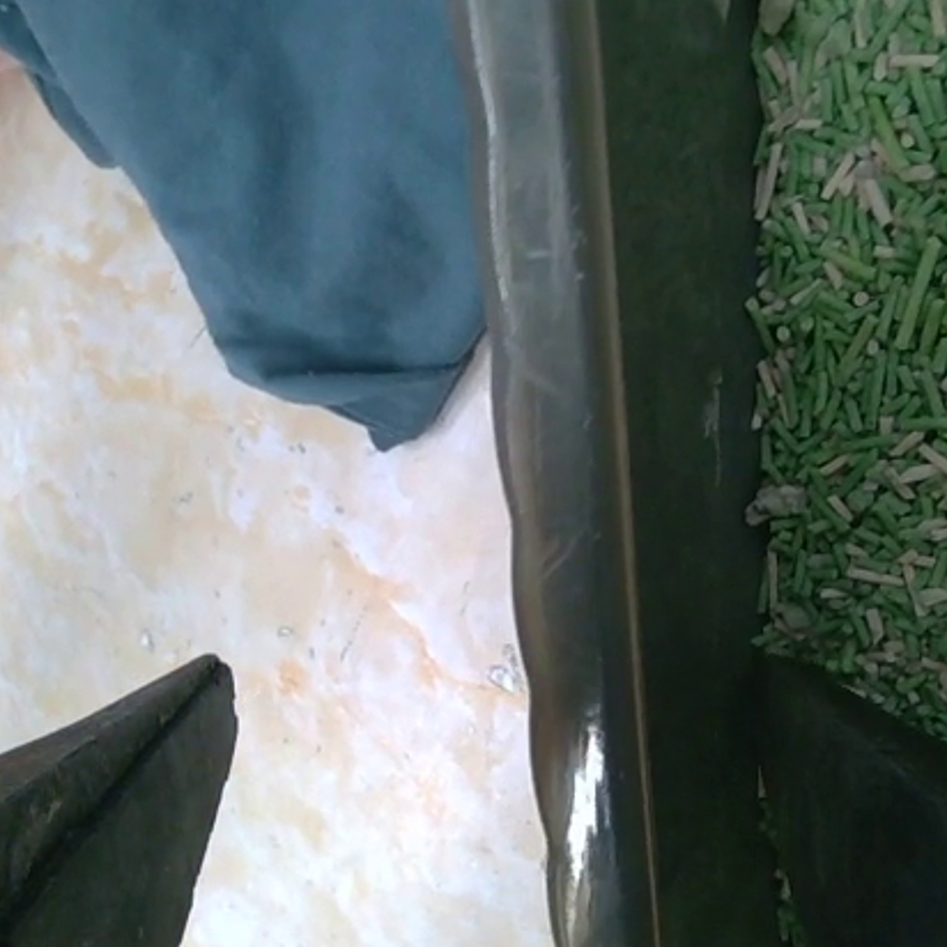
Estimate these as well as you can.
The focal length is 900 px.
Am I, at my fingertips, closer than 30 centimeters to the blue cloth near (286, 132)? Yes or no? Yes.
